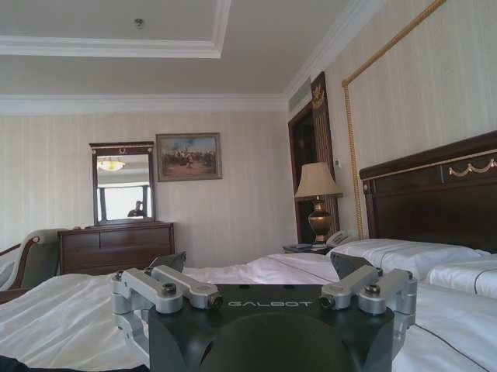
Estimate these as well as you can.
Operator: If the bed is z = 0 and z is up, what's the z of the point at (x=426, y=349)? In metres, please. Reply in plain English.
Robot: It's 0.000 metres up.
